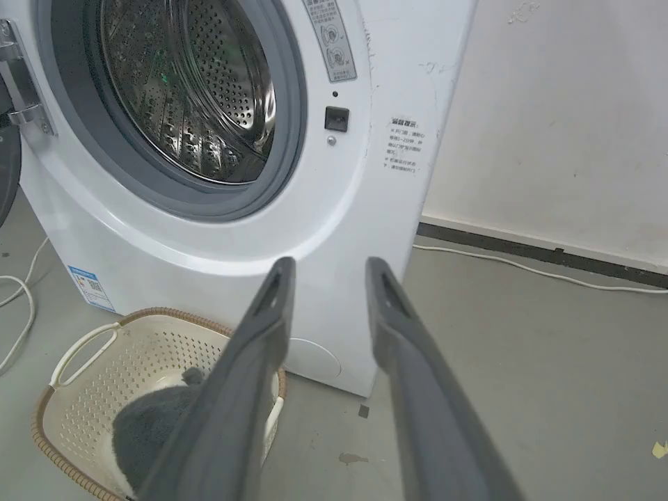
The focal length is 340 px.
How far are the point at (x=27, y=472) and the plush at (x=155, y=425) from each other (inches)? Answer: 10.6 in
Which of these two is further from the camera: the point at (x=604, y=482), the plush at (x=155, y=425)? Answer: the point at (x=604, y=482)
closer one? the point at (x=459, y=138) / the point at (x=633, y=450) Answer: the point at (x=633, y=450)
